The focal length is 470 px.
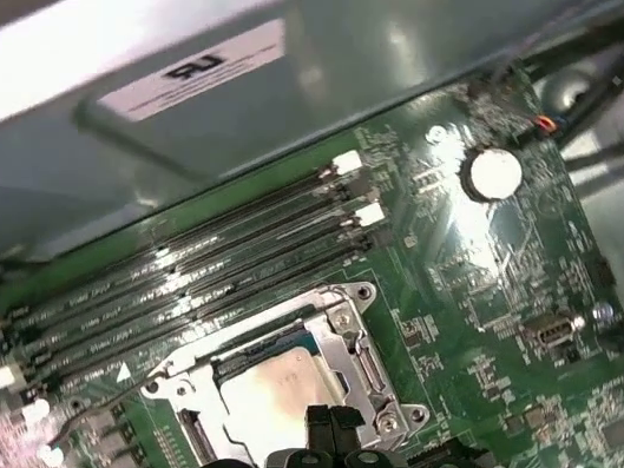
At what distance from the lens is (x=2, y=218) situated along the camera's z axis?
11.4 cm

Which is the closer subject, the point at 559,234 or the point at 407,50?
the point at 407,50

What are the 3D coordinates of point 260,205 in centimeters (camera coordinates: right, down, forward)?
(-2.0, -1.1, 18.5)

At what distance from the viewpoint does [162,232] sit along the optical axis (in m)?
0.184

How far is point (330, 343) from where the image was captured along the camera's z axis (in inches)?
7.18

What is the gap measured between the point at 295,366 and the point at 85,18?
0.147 m

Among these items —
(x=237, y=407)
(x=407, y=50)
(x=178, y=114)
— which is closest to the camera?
(x=178, y=114)

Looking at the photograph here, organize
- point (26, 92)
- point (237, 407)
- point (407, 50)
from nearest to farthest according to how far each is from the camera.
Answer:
point (26, 92) < point (407, 50) < point (237, 407)

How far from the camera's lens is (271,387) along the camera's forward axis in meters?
0.181

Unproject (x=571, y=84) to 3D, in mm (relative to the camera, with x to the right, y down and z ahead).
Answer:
(113, -65, 207)

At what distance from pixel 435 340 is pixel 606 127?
0.400 feet

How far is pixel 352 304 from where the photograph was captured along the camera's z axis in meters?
0.185

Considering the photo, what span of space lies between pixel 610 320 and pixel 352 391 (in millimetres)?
112

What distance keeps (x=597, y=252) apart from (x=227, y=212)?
0.152 meters

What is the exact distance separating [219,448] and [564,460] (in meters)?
0.144

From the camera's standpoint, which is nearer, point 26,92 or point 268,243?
point 26,92

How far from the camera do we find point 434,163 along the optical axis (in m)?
0.190

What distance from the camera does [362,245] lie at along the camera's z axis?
0.178 m

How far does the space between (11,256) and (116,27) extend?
139mm

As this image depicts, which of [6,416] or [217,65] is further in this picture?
[6,416]

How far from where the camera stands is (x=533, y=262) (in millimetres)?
193

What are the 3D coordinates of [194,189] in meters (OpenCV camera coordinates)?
(-0.046, -0.017, 0.181)

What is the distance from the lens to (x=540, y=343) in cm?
19.3
